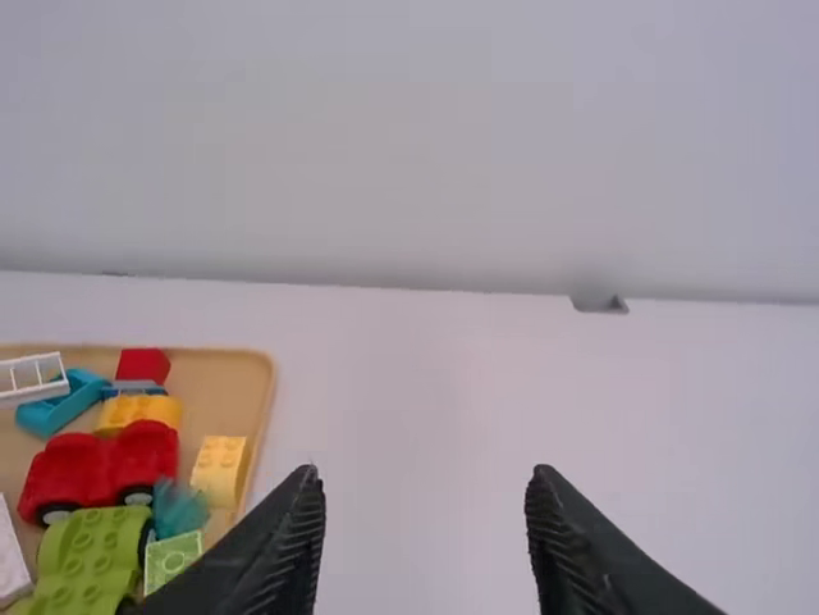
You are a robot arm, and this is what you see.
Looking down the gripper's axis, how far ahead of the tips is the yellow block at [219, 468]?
about 0.204 m
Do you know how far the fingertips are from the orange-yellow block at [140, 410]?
about 0.372 m
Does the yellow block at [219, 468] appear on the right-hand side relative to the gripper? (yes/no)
no
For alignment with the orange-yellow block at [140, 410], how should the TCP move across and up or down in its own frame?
0.221 m to the left, 0.169 m down
